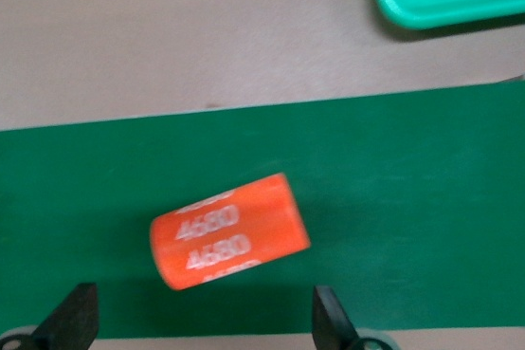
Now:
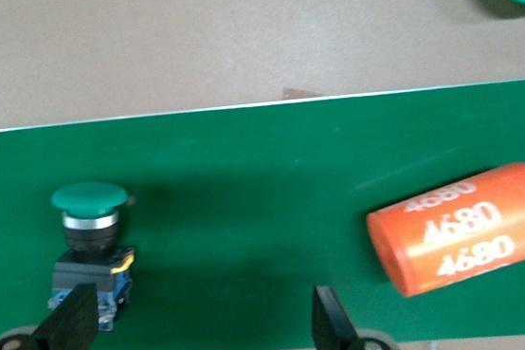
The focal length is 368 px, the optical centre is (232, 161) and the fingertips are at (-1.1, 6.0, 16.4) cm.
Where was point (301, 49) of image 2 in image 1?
[219, 69]
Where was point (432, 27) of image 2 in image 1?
[337, 49]
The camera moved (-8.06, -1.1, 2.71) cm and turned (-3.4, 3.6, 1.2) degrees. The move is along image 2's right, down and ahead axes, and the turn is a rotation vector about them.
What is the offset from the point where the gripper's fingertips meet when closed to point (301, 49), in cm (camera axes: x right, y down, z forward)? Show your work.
Match in image 1: (219, 69)
Lens distortion: small
With the camera's turn undone = (219, 69) rotated by (3.4, -3.6, -1.2) degrees = (193, 45)
Disparity in x = 193 - 301 = -108 px
Pixels from centre = 193 - 232 = -39 px
Depth = (focal length * move right - pixels from centre * move ahead) / disparity = (368 * (-8.06) - (-39) * 2.71) / (-108) = (-2966.08 - (-105.69)) / (-108) = -2860.39 / (-108) = 26.5 cm
Right of the camera = (x - centre x) * depth / focal length = (301 - 232) * 26.5 / 368 = 5.0 cm
Down from the camera = (y - centre y) * depth / focal length = (49 - 161) * 26.5 / 368 = -8.1 cm
Offset = (right, down, depth) - fingertips = (5.0, -8.1, 26.5) - (-1.1, 6.0, 16.4) = (6.1, -14.1, 10.1) cm
Between the fingers? no
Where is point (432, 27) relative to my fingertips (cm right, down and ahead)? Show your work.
Match in image 1: (337, 49)
Lens distortion: small
With the camera's turn undone = (337, 49) rotated by (3.4, -3.6, -1.2) degrees = (312, 25)
Disparity in x = 312 - 432 = -120 px
Pixels from centre = 312 - 232 = 80 px
Depth = (focal length * move right - pixels from centre * move ahead) / disparity = (368 * (-8.06) - 80 * 2.71) / (-120) = (-2966.08 - 216.8) / (-120) = -3182.88 / (-120) = 26.5 cm
Right of the camera: about 14.5 cm
Down from the camera: about -9.8 cm
Offset = (right, down, depth) - fingertips = (14.5, -9.8, 26.5) - (-1.1, 6.0, 16.4) = (15.6, -15.8, 10.1) cm
Between the fingers? no
